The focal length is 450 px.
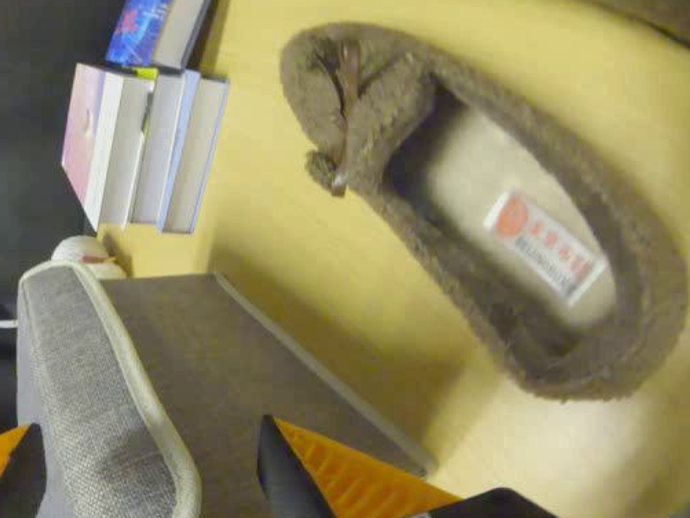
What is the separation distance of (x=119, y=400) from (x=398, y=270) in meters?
0.164

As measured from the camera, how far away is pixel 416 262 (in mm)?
245

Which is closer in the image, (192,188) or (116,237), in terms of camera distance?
(192,188)

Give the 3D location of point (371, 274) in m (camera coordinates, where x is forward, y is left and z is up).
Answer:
(0.269, -0.016, -0.010)

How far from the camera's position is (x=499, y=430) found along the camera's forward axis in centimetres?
20.0

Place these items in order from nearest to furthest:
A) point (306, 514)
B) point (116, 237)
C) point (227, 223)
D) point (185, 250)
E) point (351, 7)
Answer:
point (306, 514)
point (351, 7)
point (227, 223)
point (185, 250)
point (116, 237)

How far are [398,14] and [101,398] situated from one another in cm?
27.8

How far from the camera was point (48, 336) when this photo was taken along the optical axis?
0.186 meters

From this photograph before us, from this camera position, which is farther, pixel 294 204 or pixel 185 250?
pixel 185 250

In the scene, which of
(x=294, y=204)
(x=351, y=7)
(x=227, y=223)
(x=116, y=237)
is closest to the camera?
(x=351, y=7)

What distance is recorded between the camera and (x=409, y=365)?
0.806 feet

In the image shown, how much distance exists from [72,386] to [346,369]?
0.169 metres

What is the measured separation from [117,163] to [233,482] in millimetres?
328

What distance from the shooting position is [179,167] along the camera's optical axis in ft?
1.259

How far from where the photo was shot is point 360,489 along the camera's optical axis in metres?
0.105

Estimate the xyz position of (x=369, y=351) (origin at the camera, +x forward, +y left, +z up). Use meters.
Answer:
(0.268, -0.017, -0.062)

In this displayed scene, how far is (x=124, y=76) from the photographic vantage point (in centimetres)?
32.8

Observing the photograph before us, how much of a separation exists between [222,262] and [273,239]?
0.266ft

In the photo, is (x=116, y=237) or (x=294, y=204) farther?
(x=116, y=237)

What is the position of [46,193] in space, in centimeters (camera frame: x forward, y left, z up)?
(70.5, 55.1, 14.8)

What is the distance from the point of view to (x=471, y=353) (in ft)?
0.714

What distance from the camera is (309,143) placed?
0.304 meters

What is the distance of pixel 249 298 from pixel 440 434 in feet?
0.669
